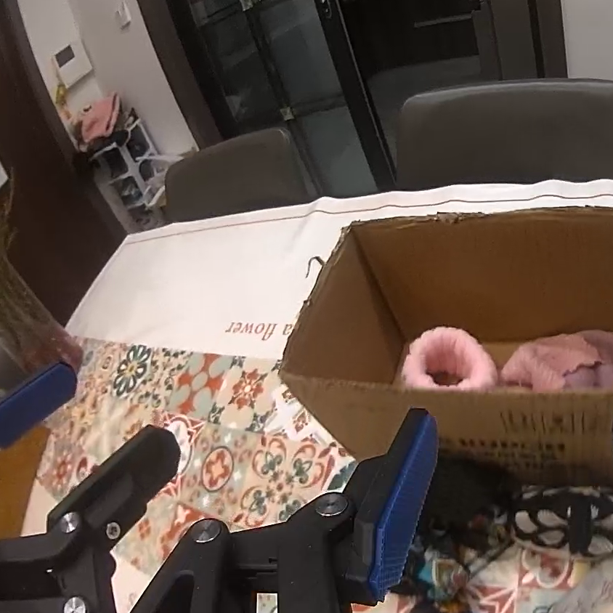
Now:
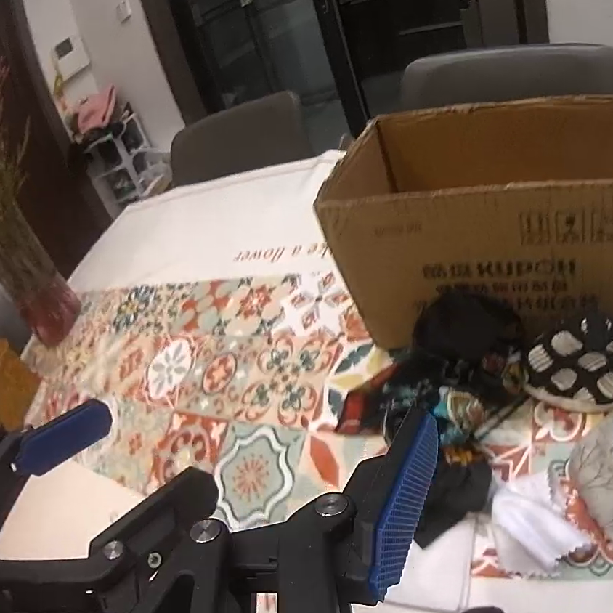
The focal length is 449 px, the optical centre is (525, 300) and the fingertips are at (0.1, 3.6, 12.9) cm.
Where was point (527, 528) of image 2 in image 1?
out of view
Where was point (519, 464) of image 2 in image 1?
[505, 607]
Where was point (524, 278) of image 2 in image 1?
[510, 450]
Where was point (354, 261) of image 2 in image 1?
[330, 420]
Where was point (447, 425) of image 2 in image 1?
[432, 588]
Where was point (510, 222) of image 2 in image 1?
[491, 416]
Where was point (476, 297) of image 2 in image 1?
[460, 462]
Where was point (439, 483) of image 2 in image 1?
out of view
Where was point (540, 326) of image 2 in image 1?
[529, 479]
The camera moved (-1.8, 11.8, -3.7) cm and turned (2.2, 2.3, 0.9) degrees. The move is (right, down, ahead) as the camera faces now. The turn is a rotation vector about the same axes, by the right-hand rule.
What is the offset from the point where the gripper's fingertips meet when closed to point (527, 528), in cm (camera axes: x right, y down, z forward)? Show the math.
Match in image 1: out of view, so can't triangulate
Depth ≈ 24.4 cm
Right of the camera ≈ 0.1 cm
Down from the camera ≈ 13.7 cm
From the fingertips = (right, down, depth) − fingertips = (0.1, 13.7, 24.4) − (0.1, 3.6, 12.9) = (0.0, 10.1, 11.5) cm
Would closing now pinch that exact spot? no
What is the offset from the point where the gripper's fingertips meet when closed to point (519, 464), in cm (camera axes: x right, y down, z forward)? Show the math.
Match in image 1: (505, 607)
Lens distortion: too large to triangulate
Depth ≈ 29.6 cm
Right of the camera ≈ -0.4 cm
Down from the camera ≈ 11.3 cm
From the fingertips = (right, down, depth) − fingertips = (-0.4, 11.3, 29.6) − (0.1, 3.6, 12.9) = (-0.5, 7.7, 16.7) cm
Would closing now pinch that exact spot? no
